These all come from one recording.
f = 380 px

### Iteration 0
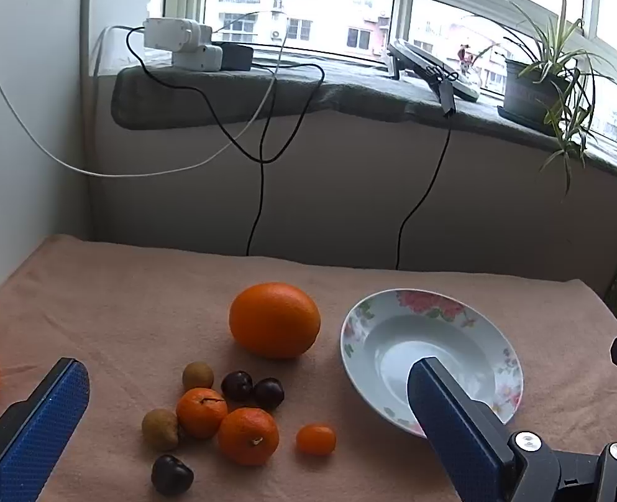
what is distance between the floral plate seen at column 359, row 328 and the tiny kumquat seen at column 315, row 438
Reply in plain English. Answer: That's roughly 0.118 metres.
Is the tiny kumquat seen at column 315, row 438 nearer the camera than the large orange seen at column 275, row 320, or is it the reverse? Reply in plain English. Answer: That's the tiny kumquat.
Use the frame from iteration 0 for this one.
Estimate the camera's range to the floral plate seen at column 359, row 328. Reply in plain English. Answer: The floral plate seen at column 359, row 328 sits about 0.336 metres away.

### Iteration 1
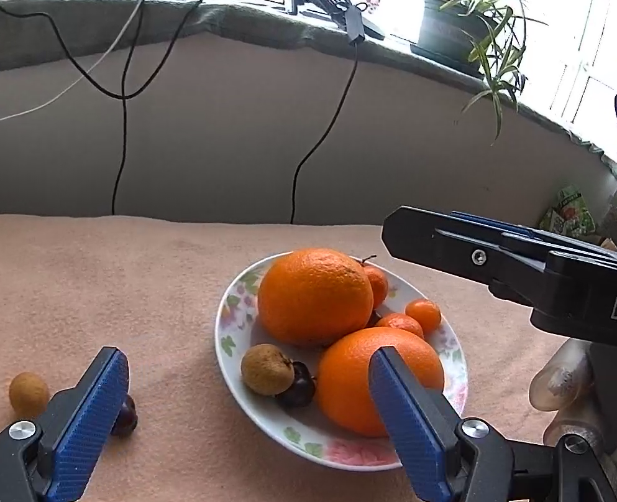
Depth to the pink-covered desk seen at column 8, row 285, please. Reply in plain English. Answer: 0.216 metres or so.
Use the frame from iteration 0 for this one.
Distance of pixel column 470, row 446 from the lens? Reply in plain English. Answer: I'd say 0.074 metres.
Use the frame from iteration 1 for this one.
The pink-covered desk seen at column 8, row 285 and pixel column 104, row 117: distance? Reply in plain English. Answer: ~0.239 metres
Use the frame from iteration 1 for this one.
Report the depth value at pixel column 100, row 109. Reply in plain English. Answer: Roughly 0.364 metres.
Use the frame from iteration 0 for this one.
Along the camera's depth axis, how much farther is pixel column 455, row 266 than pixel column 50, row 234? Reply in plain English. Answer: It's 0.237 metres deeper.
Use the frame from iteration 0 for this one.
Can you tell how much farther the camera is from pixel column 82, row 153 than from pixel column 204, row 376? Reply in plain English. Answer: It's 0.215 metres deeper.
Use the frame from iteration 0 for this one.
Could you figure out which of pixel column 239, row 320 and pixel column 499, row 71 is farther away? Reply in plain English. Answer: It's pixel column 499, row 71.
